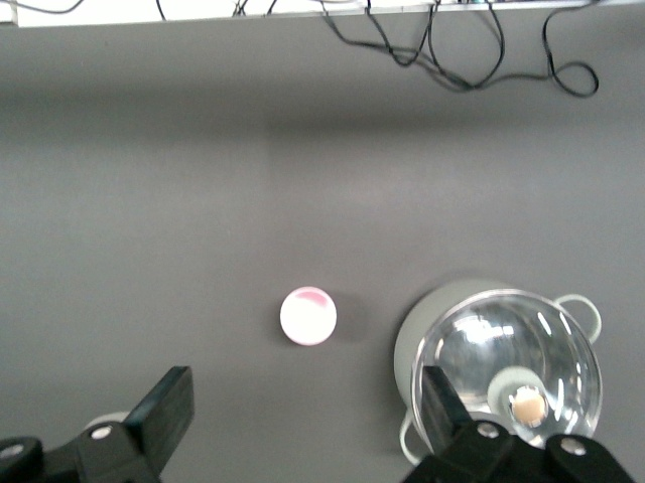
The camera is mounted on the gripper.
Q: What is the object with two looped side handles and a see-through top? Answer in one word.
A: Pot
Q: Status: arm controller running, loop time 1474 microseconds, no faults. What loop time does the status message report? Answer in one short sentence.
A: The reported loop time is 1474 microseconds.
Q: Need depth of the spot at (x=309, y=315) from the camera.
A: 22.0 inches
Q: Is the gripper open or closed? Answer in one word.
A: Open
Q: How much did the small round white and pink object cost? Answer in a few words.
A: Can't tell from the photo.
